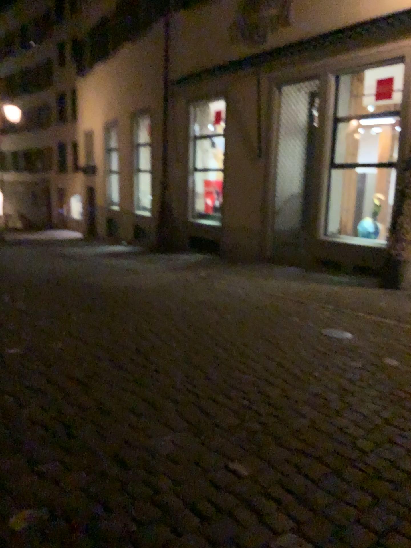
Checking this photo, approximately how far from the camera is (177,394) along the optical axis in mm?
3168

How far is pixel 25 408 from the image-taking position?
283 centimetres

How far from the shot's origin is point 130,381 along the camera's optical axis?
10.9 feet

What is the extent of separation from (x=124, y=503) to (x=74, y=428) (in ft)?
2.41

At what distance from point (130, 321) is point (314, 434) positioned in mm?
2401

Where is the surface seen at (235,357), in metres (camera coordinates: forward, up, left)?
(3.98, -0.77, -0.27)

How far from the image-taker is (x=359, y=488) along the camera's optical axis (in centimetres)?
221

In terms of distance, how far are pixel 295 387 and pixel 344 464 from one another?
1.01 metres

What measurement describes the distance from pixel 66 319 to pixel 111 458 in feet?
7.87

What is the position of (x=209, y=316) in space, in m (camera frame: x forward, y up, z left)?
(4.89, -0.52, -0.05)

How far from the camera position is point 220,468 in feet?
7.56

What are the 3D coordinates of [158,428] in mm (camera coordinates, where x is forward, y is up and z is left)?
(2658, -926, 267)

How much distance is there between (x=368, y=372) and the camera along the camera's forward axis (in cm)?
385

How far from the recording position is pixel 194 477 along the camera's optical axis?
7.29ft

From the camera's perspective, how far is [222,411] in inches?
116

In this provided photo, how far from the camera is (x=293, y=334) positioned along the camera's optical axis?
4.61 metres

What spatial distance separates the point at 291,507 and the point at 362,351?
8.37ft
